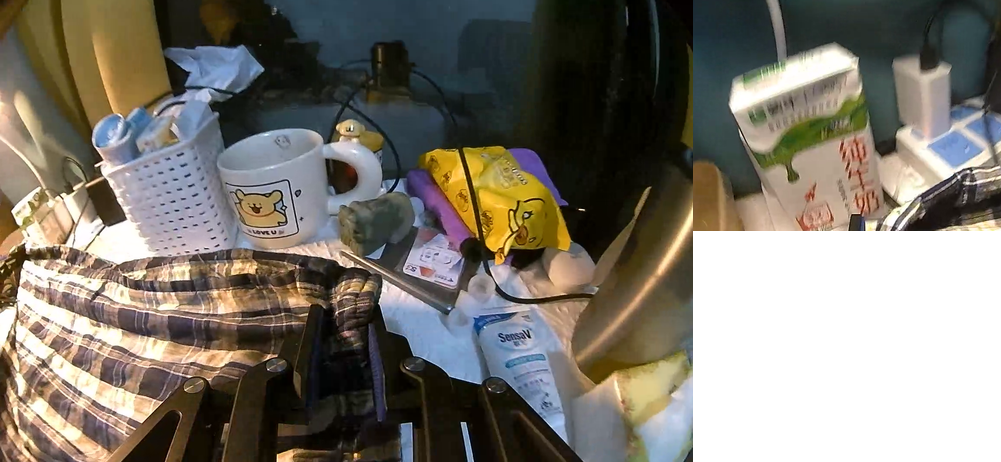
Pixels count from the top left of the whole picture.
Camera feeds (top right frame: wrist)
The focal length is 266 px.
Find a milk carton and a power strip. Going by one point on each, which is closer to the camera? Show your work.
Milk carton: pixel (810, 138), depth ≈ 13.3 cm
Power strip: pixel (978, 138), depth ≈ 20.6 cm
Depths: 13.3 < 20.6
Closer: milk carton
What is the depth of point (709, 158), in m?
0.185
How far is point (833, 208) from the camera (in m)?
0.166
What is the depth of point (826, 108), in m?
0.128
